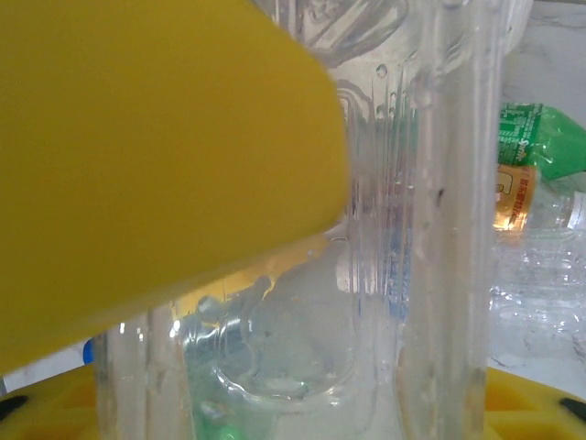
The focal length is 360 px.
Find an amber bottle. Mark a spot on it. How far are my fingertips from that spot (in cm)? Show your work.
Where the fingertips would meet: pixel (295, 362), depth ≈ 9.3 cm
Amber bottle: pixel (515, 197), depth ≈ 23.4 cm
Ahead = object depth - fingertip depth = 23.4 - 9.3 = 14.1 cm
Right of the fingertips ≈ 14.6 cm
Down from the fingertips ≈ -5.3 cm
Straight-line distance = √(ahead² + right² + down²) = √(14.1² + 14.6² + (-5.3)²) = 21.0 cm
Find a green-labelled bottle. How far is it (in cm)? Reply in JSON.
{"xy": [540, 137], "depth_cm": 25.5}
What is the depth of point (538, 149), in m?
0.26
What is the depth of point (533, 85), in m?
0.36
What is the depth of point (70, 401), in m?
0.06
